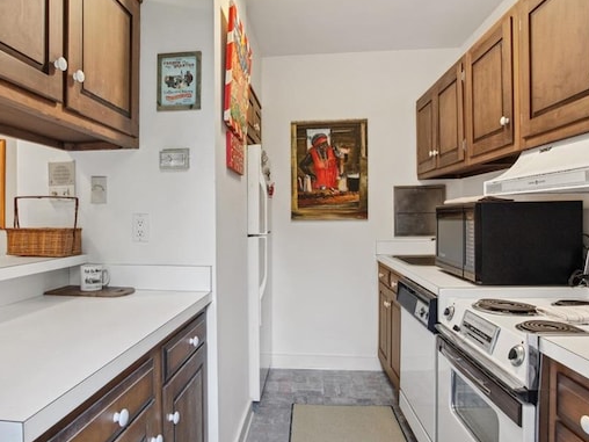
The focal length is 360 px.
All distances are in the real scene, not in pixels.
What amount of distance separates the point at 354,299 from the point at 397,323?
69cm

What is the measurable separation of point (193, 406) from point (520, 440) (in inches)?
41.8

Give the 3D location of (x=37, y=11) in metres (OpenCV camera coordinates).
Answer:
(-0.72, -0.59, 0.96)

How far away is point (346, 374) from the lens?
120 inches

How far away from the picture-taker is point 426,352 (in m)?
1.86

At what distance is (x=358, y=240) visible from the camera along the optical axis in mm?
3126

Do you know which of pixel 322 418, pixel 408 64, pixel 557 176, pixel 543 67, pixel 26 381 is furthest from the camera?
pixel 408 64

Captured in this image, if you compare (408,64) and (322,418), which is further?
(408,64)

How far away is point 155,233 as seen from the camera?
153cm

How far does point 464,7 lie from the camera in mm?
2517

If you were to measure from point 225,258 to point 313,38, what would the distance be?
203 cm

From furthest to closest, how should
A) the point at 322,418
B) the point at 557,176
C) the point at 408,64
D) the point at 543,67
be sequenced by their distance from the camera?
the point at 408,64 → the point at 322,418 → the point at 543,67 → the point at 557,176

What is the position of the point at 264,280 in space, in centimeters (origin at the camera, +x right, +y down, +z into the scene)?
(-21, 41, 254)

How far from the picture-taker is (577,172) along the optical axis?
4.03ft

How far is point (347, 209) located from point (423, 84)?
1.23 metres

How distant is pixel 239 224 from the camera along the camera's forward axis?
2.01 m

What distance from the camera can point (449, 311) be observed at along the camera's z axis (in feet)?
5.30

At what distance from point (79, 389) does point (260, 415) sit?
76.2 inches

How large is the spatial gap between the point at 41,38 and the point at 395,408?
272cm

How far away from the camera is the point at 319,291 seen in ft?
10.3

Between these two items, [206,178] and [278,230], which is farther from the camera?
[278,230]

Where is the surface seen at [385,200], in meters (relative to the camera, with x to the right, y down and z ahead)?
(0.76, -0.18, 3.12)

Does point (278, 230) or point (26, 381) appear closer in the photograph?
point (26, 381)
